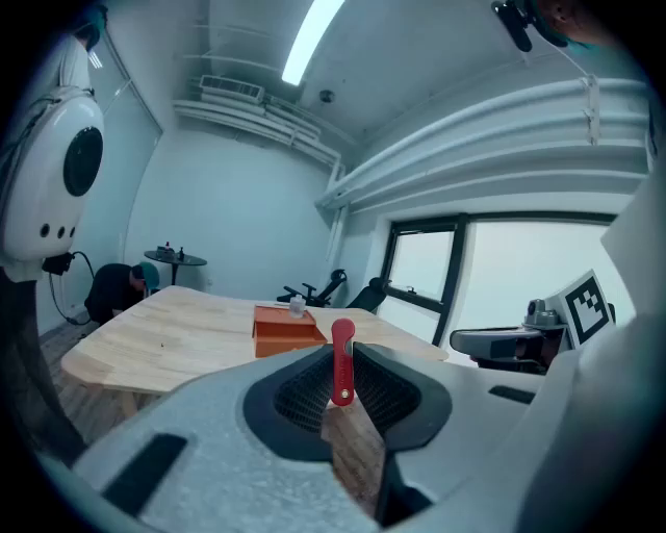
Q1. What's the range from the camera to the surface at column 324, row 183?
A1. Maybe 2.622 meters.

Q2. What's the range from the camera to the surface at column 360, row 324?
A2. Maybe 0.934 meters.

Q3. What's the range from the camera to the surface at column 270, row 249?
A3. Maybe 2.325 meters.

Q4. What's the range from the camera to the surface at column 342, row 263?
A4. Maybe 2.404 meters.

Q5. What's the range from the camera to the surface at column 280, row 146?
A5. Maybe 2.181 meters.

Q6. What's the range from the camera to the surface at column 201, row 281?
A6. Maybe 1.892 meters.

